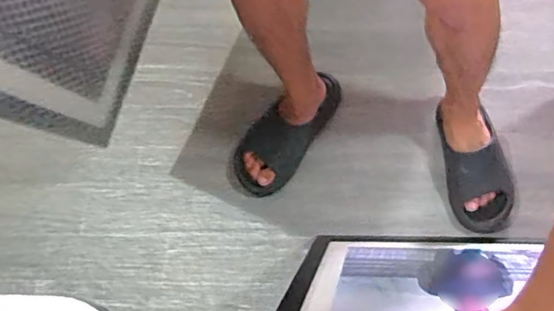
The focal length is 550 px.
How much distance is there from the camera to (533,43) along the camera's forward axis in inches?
39.28

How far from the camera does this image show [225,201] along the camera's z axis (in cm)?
100.7

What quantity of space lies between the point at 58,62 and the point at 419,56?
0.632 meters

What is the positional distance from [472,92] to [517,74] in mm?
268

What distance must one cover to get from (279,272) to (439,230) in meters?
0.283

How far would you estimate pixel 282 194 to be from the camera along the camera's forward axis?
0.997 metres

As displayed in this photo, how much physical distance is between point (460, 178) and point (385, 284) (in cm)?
31.6

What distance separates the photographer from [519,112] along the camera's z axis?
38.48 inches

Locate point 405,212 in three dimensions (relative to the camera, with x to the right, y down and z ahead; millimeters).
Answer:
(222, 98, 919)

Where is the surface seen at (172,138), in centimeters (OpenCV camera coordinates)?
(-18.4, -3.0, 106.1)

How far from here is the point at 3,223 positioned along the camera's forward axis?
1.062m

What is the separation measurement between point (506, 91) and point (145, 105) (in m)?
0.691

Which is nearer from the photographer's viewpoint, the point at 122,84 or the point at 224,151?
the point at 122,84

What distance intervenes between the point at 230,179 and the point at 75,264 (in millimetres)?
299

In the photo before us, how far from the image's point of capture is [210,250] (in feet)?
3.215

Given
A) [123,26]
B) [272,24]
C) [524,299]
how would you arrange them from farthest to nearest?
[123,26] > [272,24] > [524,299]

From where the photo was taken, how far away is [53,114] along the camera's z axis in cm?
74.5

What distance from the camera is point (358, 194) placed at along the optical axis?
3.123ft

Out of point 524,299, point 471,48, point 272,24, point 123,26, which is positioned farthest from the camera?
point 123,26

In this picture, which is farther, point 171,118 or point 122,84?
point 171,118

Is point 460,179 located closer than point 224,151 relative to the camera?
Yes

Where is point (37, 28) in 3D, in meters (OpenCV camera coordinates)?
(-0.257, -0.138, 0.672)

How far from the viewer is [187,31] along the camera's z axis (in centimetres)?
111.5
